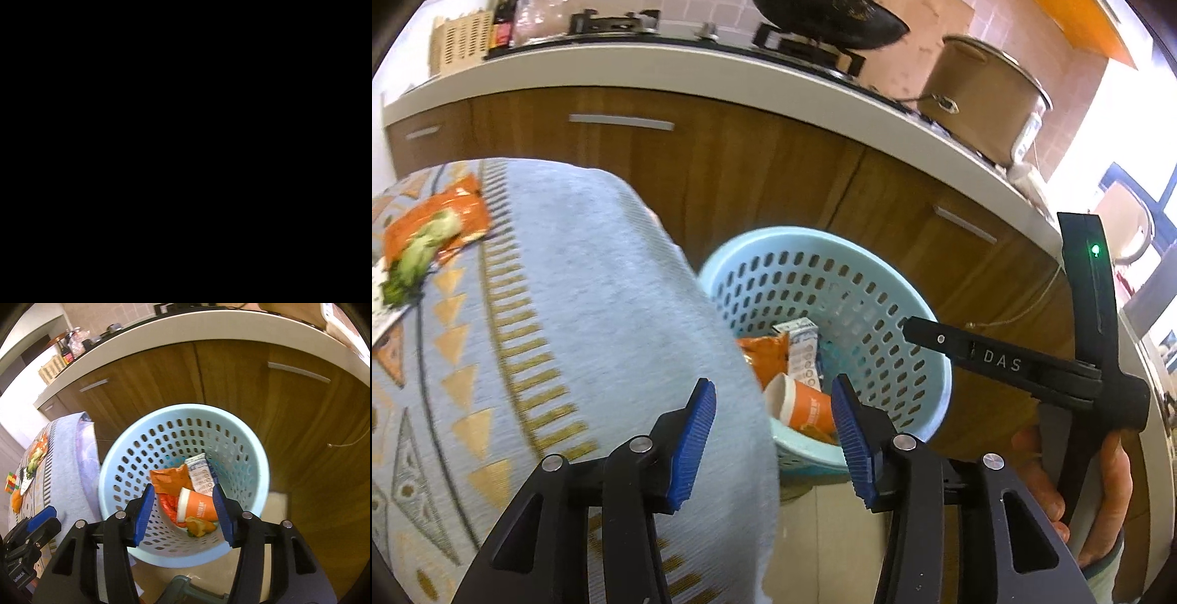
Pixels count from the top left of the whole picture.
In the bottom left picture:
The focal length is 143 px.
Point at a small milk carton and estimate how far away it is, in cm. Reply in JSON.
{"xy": [201, 474], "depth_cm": 33.6}
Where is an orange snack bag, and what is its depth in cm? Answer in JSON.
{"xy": [166, 481], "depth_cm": 34.7}
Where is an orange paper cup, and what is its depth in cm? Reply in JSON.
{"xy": [197, 507], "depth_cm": 30.6}
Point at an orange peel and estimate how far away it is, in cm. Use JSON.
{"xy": [200, 526], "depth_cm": 27.7}
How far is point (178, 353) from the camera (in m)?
0.217
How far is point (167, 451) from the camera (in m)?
0.353
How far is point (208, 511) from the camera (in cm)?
30.5
